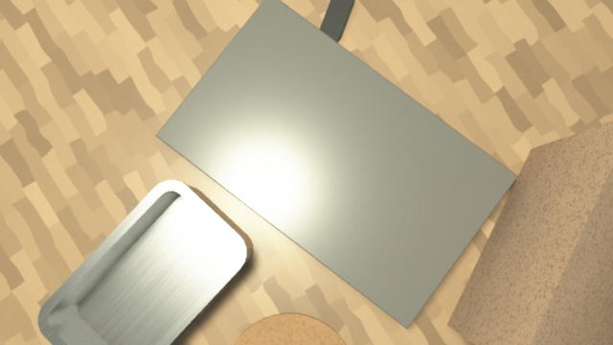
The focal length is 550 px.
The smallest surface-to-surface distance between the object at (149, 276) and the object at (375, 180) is 12 millimeters.
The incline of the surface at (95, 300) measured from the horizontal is 0°.
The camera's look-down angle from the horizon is 84°.
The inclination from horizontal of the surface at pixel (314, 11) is 0°.
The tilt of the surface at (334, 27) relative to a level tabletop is 0°.
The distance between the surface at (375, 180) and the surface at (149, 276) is 166 millimeters.
